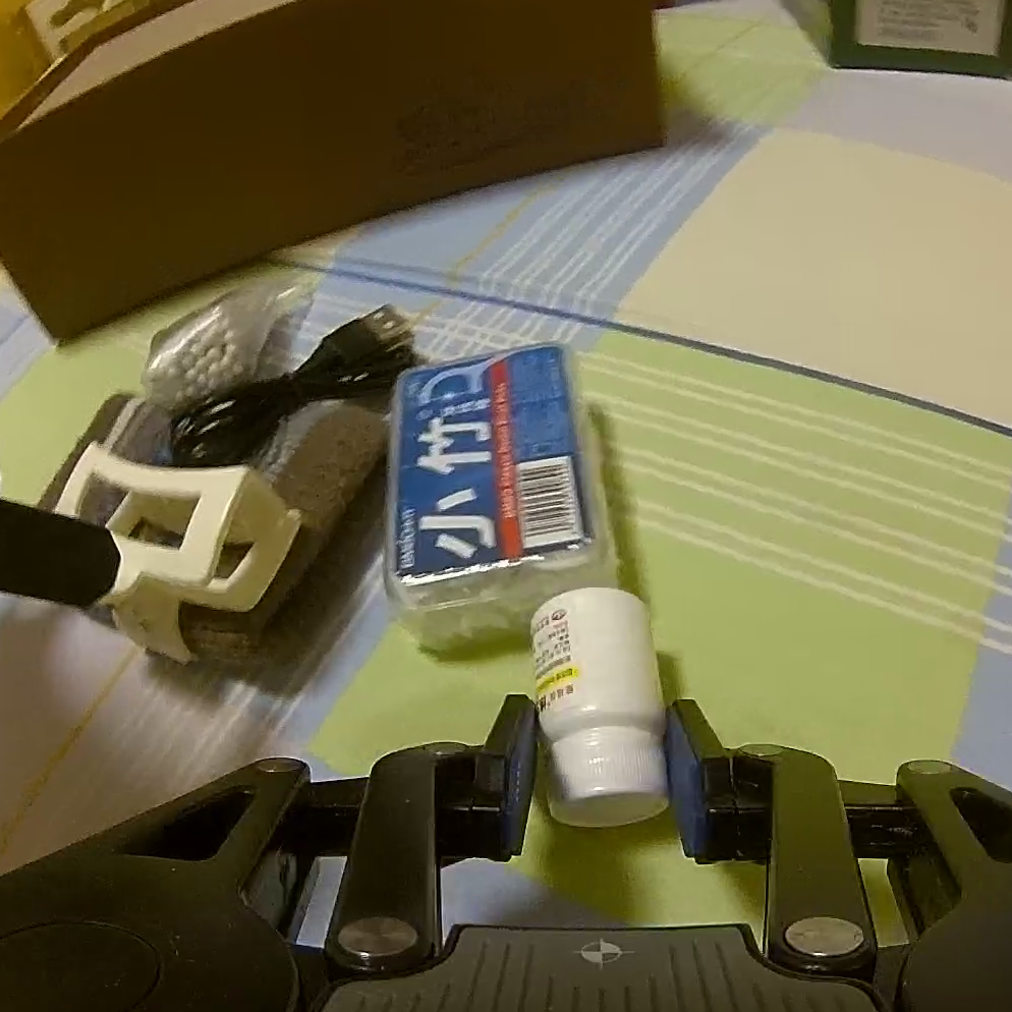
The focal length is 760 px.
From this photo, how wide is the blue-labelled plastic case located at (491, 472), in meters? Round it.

0.05 meters

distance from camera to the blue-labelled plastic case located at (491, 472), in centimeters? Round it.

19 centimeters

